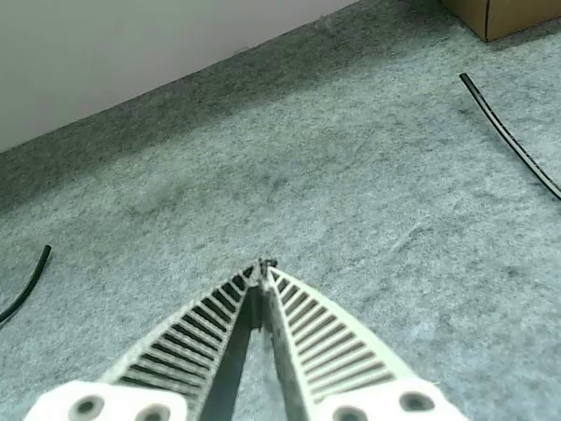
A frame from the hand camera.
The spot at (435,243) and the carpet at (16,295) sit about 28.6 centimetres from each other.
In terms of distance to the camera, between the carpet at (16,295) and the spot at (474,189) the larger belongs to the carpet at (16,295).
The distance of the spot at (559,94) from the spot at (172,146) is about 28.8 centimetres.
Compared with the spot at (435,243), the spot at (559,94) is farther from the lens by 4.2 centimetres.
